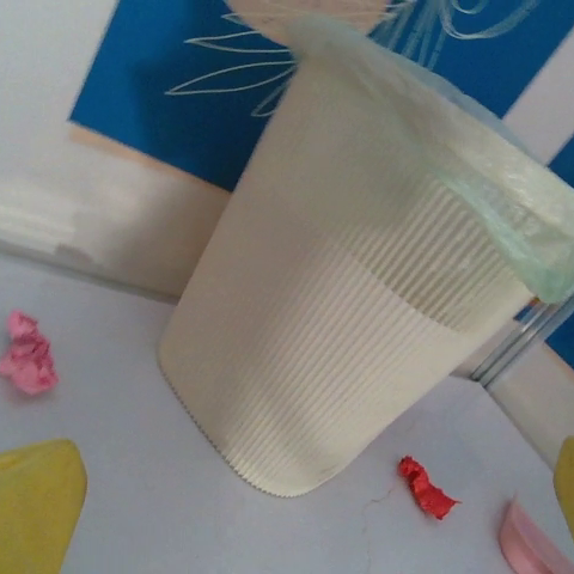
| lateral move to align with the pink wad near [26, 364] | 19.2 centimeters to the left |
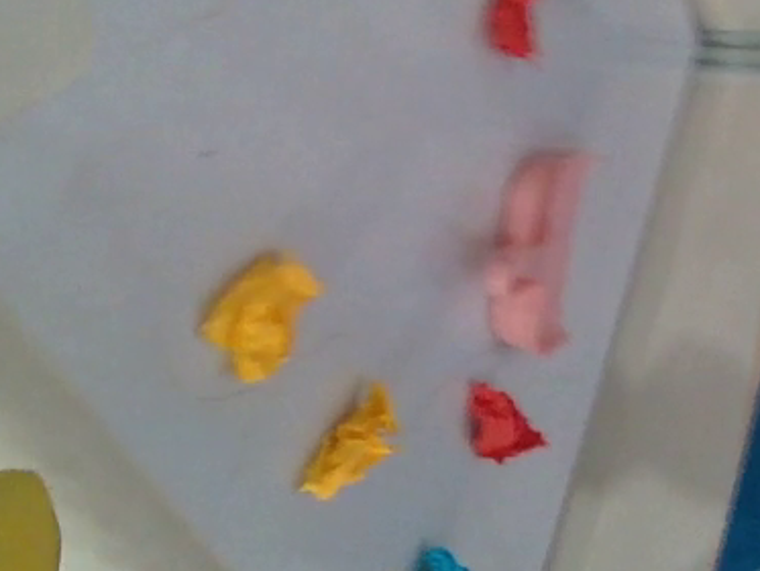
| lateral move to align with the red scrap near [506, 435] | 5.2 centimeters to the right |
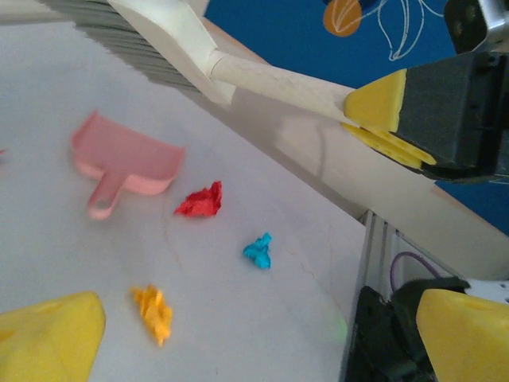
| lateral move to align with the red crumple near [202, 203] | 7.3 centimeters to the left |
